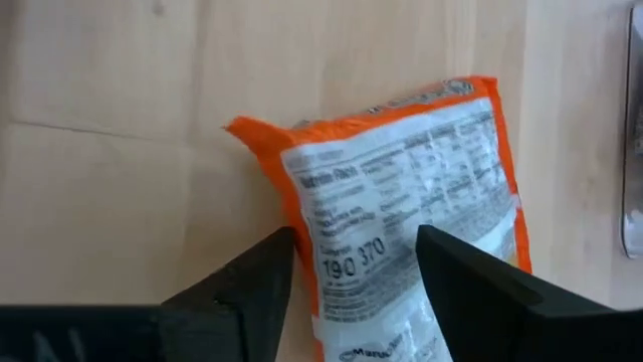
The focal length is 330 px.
Question: For the log: distance between the point at (365,205) and the point at (231,41) (mm)?
Answer: around 75 millimeters

Question: For the log: distance between the point at (37,78) and the point at (615,332) (mm)?
Answer: around 135 millimeters

Question: For the log: distance between the point at (416,31) and the point at (578,17) (mm)?
Answer: around 167 millimeters

Question: Which object, the point at (416,31) or the point at (37,78), has more distance to the camera?
Answer: the point at (416,31)

Question: How much distance separates the camera from the point at (578,17) (mm)?
Answer: around 235 millimeters

Question: Is the point at (570,77) nearer the camera than the point at (365,205), or is it the reverse?
Answer: the point at (365,205)

Question: What distance separates the point at (231,41) from the camera (mm)?
Answer: around 115 millimeters

